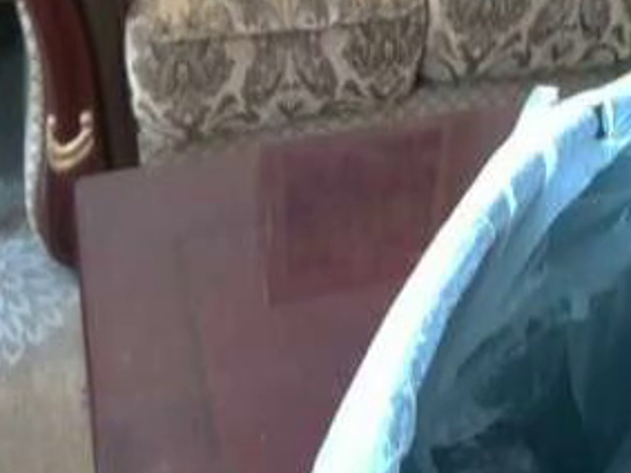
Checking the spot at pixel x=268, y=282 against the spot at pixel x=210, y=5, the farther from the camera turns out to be the spot at pixel x=210, y=5.
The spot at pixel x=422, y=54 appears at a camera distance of one hundred thirty-four centimetres.
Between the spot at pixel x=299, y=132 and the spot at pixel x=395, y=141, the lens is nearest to the spot at pixel x=395, y=141.
